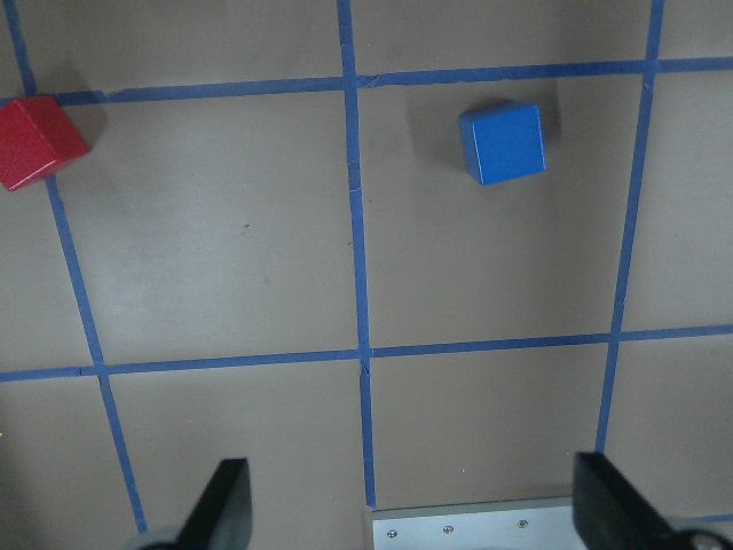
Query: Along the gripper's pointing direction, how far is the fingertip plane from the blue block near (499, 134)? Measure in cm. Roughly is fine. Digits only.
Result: 24
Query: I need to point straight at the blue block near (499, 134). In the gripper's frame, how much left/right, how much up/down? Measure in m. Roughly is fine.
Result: right 0.08, up 0.13
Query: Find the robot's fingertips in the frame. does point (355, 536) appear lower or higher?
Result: lower
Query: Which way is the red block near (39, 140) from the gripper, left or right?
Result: left
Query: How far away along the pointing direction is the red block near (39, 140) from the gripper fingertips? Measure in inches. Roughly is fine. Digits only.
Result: 9
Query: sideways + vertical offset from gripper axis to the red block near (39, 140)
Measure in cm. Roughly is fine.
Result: left 24, up 13
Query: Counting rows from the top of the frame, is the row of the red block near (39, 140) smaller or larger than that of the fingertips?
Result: smaller
